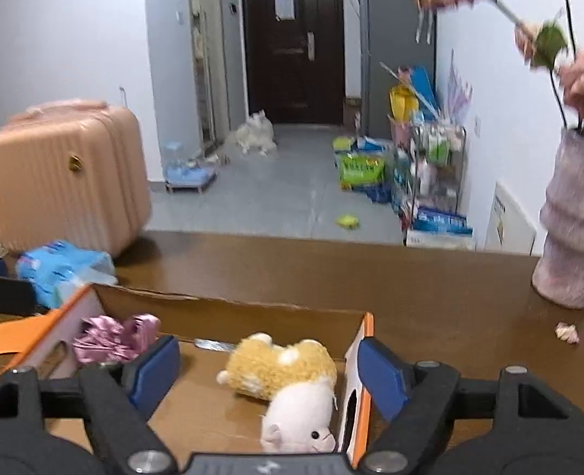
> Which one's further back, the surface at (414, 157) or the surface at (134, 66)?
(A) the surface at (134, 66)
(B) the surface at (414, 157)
(A)
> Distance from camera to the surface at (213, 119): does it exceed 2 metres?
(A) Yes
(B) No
(A)
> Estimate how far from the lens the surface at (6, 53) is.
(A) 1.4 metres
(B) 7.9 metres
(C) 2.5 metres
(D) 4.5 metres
(C)
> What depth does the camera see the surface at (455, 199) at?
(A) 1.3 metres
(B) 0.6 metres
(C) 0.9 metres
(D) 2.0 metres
(D)
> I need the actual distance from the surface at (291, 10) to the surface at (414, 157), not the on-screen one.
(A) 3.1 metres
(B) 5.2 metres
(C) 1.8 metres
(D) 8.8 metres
(A)
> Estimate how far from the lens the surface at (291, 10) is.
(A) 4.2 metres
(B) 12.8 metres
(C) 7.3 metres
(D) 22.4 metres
(A)
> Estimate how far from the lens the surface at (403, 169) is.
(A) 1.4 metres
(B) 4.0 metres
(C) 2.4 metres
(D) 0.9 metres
(C)
